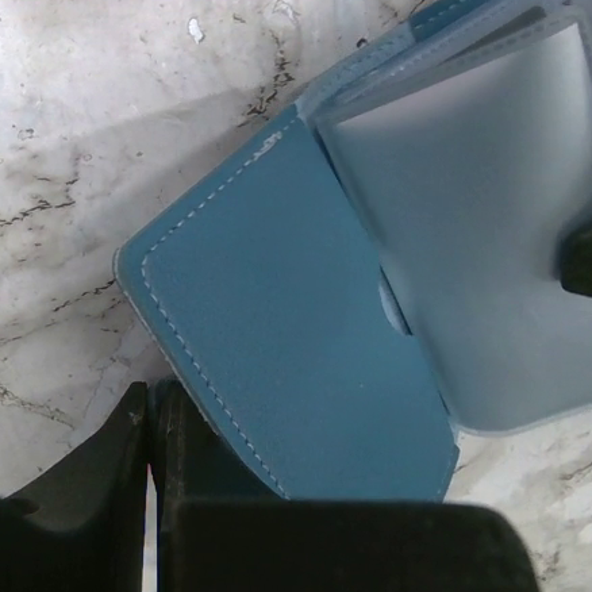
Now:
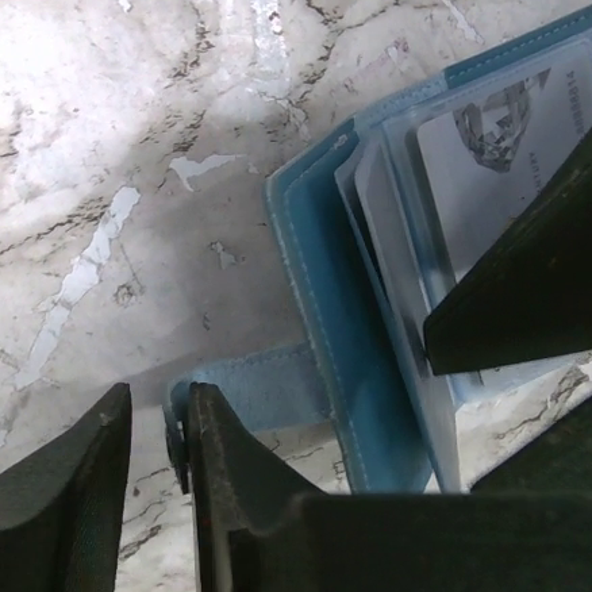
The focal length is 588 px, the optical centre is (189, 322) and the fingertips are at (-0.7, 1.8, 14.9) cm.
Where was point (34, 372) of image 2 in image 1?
[90, 430]
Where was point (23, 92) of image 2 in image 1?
[81, 136]
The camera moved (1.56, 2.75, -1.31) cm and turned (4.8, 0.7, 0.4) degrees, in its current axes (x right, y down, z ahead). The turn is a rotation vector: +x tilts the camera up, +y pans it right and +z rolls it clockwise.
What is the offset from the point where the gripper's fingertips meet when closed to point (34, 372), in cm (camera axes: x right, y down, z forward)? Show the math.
Same point in image 1: (90, 430)
Lens distortion: small
Without the rotation = (90, 430) rotated by (-4.8, -0.7, -0.4) degrees = (82, 483)
Shift in y = 483 - 372 = 111 px
Pixels from centre = 483 - 322 = 161 px
Depth = (focal length * move down - pixels from centre * move ahead) / shift = (588 * 2.75 - 161 * (-1.31)) / 111 = (1617 - (-210.91)) / 111 = 1827.91 / 111 = 16.5 cm
Right of the camera = (x - centre x) * depth / focal length = (34 - 189) * 16.5 / 588 = -4.3 cm
Down from the camera = (y - centre y) * depth / focal length = (372 - 322) * 16.5 / 588 = 1.4 cm
From the fingertips = (right, down, depth) - fingertips = (-4.3, 1.4, 16.5) - (-0.7, 1.8, 14.9) = (-3.6, -0.4, 1.6) cm
Would the fingertips close on that exact spot? maybe
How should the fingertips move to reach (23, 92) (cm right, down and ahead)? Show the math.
Same point in image 1: (81, 136)
Lens distortion: small
Without the rotation = (81, 136) rotated by (-4.8, -0.7, -0.4) degrees = (75, 189)
Shift in y = 189 - 92 = 97 px
Pixels from centre = 189 - 322 = -133 px
Depth = (focal length * move down - pixels from centre * move ahead) / shift = (588 * 2.75 - (-133) * (-1.31)) / 97 = (1617 - 174.23) / 97 = 1442.77 / 97 = 14.9 cm
Right of the camera = (x - centre x) * depth / focal length = (23 - 189) * 14.9 / 588 = -4.2 cm
Down from the camera = (y - centre y) * depth / focal length = (92 - 322) * 14.9 / 588 = -5.8 cm
From the fingertips = (right, down, depth) - fingertips = (-4.2, -5.8, 14.9) - (-0.7, 1.8, 14.9) = (-3.5, -7.6, 0.0) cm
Would the fingertips close on that exact spot? no
